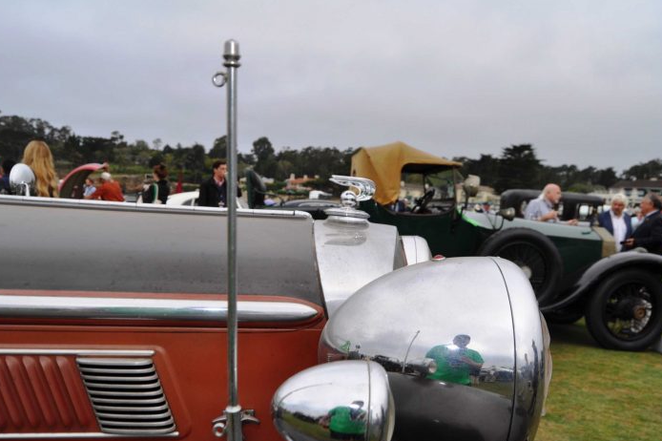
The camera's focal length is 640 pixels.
Along the camera's viewing axis, the hood ornament is 50.3 inches out.
The real-world distance between the chrome vertical rod @ x=232, y=257 and the hood ornament @ x=351, y=199 is approximately 20.8 inches.
The depth of the chrome headlight @ x=452, y=357 is 34.6 inches.
